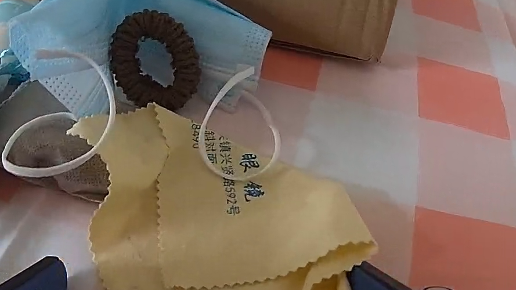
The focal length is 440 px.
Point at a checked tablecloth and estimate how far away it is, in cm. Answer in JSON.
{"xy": [454, 114], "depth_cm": 20.3}
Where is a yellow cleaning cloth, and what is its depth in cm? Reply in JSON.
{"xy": [222, 230], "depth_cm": 15.9}
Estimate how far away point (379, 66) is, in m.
0.228
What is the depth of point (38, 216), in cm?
17.0
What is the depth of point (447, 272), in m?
0.148
